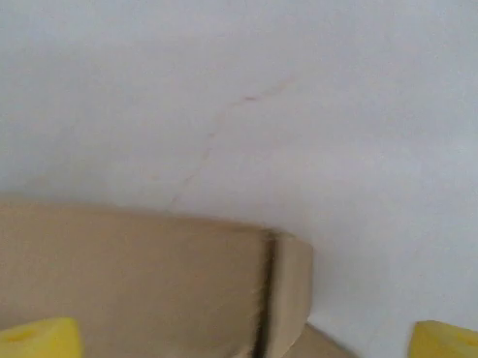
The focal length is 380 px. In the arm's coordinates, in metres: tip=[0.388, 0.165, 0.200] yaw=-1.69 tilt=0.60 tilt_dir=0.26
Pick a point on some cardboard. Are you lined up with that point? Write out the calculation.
Cardboard: at (189, 308)
Spot straight below the gripper: (266, 312)
Offset right in the picture ≈ -0.026 m
Offset up in the picture ≈ 0.001 m
Picture right, in the arm's axes = (cos(yaw), sin(yaw)) = (cos(-1.69), sin(-1.69)) = (-0.119, -0.993)
Picture up, in the arm's axes = (-sin(yaw), cos(yaw)) = (0.993, -0.119)
Move = offset right × picture right + offset up × picture up = -0.026 × (-0.119, -0.993) + 0.001 × (0.993, -0.119) = (0.004, 0.026) m
New position = tip + move = (0.388, 0.165) + (0.004, 0.026) = (0.392, 0.191) m
Length of the move = √(0.004² + 0.026²) = 0.026 m
Lined up (within 0.02 m)? 0.026 ≥ 0.02, so no
